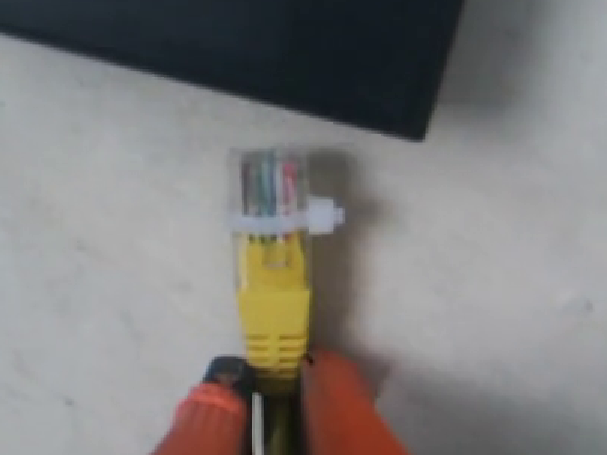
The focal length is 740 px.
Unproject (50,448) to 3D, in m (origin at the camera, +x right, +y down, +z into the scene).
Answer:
(-0.050, 0.044, 0.149)

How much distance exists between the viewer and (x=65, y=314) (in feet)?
0.448

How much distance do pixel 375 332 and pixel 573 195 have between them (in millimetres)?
38

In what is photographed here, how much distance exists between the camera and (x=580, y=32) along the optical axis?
0.104 m

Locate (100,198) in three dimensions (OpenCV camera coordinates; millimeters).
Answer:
(-35, -5, 127)

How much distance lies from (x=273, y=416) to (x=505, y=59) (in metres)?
0.064

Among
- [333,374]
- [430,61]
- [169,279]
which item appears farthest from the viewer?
[169,279]

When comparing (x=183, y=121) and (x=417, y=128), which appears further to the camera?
(x=183, y=121)

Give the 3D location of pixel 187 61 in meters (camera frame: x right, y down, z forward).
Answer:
(-0.014, -0.021, 0.091)

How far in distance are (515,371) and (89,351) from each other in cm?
7.6

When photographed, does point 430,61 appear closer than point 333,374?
Yes

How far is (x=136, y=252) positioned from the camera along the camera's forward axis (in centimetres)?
12.9

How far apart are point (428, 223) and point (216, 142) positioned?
0.119ft

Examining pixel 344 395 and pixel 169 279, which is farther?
pixel 169 279

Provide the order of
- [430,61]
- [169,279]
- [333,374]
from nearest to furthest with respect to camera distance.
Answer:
[430,61] → [333,374] → [169,279]

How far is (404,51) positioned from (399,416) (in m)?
0.069

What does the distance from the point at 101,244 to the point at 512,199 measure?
0.069 metres

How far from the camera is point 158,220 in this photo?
126 mm

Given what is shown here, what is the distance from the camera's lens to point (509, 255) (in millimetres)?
116

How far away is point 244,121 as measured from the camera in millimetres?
117

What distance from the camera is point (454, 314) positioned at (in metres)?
0.122

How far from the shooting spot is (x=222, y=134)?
11.8 centimetres

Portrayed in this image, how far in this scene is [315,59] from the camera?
0.088 meters
